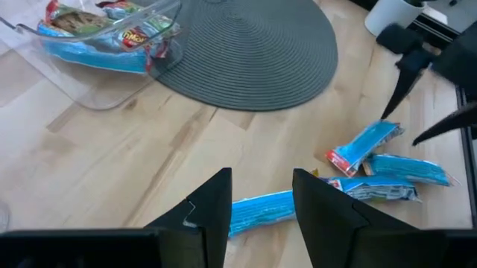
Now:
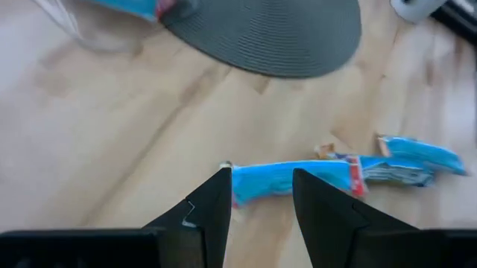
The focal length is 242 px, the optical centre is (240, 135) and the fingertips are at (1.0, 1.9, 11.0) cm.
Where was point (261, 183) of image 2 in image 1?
[250, 216]
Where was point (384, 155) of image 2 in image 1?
[367, 174]
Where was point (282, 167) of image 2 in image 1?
[269, 199]
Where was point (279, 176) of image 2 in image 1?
[267, 207]
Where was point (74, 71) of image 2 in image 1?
[77, 130]
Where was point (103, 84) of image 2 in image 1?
[104, 139]
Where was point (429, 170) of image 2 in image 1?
[410, 184]
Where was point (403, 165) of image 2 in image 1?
[383, 183]
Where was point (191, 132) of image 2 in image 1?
[185, 174]
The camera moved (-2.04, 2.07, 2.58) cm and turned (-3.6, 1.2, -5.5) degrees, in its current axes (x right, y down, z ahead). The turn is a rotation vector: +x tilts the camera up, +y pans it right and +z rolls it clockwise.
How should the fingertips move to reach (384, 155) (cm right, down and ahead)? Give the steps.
Match in image 1: (367, 174)
Lens distortion: small
With the camera's turn undone = (367, 174) rotated by (3.6, -1.2, 5.5) degrees = (356, 170)
Parallax in x = 356 - 384 = -28 px
Pixels from centre = 356 - 240 = 116 px
Depth = (focal length · move right - pixels from centre · move ahead) / parallax = (242 · (-2.04) - 116 · 2.58) / (-28) = (-493.68 - 299.28) / (-28) = -792.96 / (-28) = 28.3 cm
Right of the camera ≈ 17.0 cm
Down from the camera ≈ 2.3 cm
Offset = (right, down, depth) - fingertips = (17.0, 2.3, 28.3) - (1.0, 1.9, 11.0) = (16.0, 0.4, 17.3) cm
Between the fingers? no
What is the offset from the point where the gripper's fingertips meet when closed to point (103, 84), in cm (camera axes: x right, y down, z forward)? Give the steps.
Match in image 1: (104, 139)
Lens distortion: small
With the camera's turn undone = (104, 139) rotated by (3.6, -1.2, 5.5) degrees = (98, 110)
Parallax in y = 110 - 84 = 26 px
Pixels from centre = 110 - 135 = -25 px
Depth = (focal length · move down - pixels from centre · move ahead) / parallax = (242 · 2.07 - (-25) · 2.58) / 26 = (500.94 - (-64.5)) / 26 = 565.44 / 26 = 21.7 cm
Right of the camera = (x - centre x) · depth / focal length = (103 - 240) · 21.7 / 242 = -12.3 cm
Down from the camera = (y - centre y) · depth / focal length = (84 - 135) · 21.7 / 242 = -4.6 cm
Offset = (right, down, depth) - fingertips = (-12.3, -4.6, 21.7) - (1.0, 1.9, 11.0) = (-13.3, -6.5, 10.7) cm
Between the fingers? no
